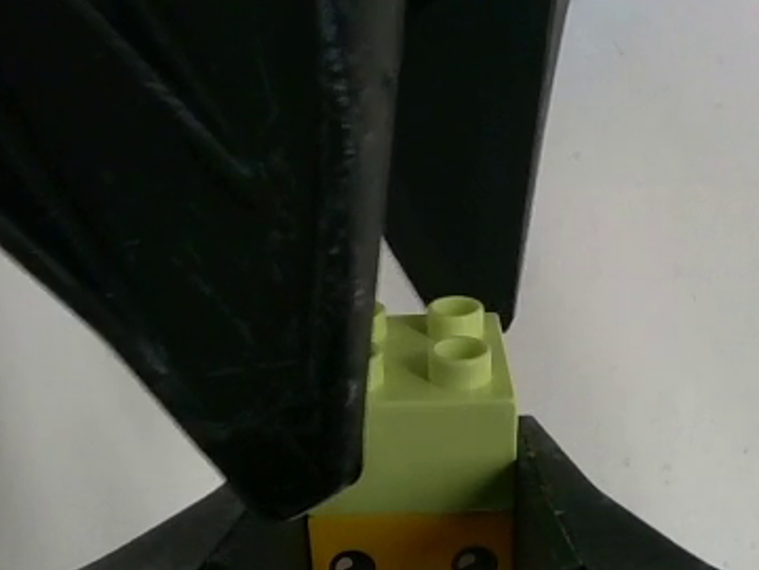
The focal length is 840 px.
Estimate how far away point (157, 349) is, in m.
0.081
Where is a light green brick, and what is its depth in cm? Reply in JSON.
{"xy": [439, 429], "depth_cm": 12.0}
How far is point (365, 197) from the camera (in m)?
0.076
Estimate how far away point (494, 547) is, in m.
0.129
